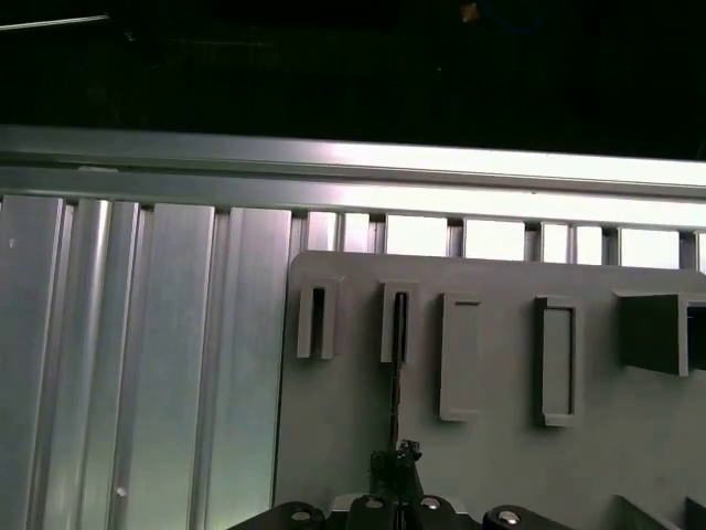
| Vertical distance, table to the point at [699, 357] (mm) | 17 |
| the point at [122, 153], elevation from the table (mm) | 0 |
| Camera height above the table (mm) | 216 |
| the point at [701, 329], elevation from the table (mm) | 19 |
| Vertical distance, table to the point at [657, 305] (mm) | 33 |
